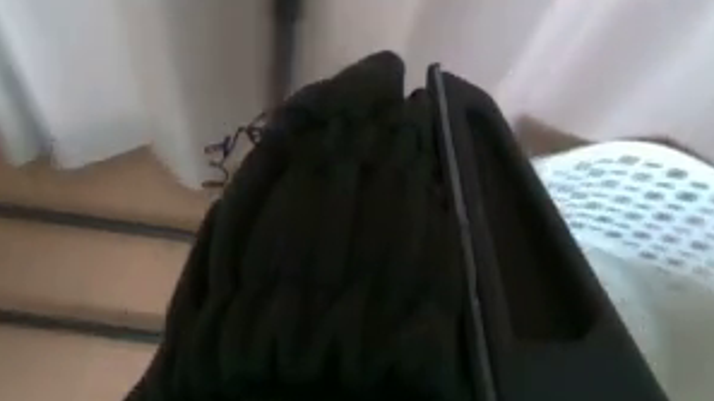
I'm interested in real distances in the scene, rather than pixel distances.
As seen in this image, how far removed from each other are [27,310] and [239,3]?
0.59 meters

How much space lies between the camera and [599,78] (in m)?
0.90

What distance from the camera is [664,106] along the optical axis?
92.2 cm

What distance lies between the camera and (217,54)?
948 millimetres

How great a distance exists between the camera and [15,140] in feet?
3.79

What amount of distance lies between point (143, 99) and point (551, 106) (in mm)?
572

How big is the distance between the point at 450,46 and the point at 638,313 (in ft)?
2.03

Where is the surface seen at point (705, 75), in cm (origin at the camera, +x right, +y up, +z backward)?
(38.8, 13.9, -85.0)

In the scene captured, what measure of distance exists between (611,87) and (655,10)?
0.15 m

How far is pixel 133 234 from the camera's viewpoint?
1229mm

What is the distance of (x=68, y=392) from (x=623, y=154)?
0.85 meters

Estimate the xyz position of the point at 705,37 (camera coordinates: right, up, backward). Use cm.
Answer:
(35.8, 16.8, -78.1)

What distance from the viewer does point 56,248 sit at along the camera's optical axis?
1.20 m

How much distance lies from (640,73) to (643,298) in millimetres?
526

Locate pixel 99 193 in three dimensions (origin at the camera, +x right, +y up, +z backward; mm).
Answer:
(-413, 13, -1242)

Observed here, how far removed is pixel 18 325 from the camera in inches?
45.22

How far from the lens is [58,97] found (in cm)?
102.9

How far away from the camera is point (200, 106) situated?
1029mm
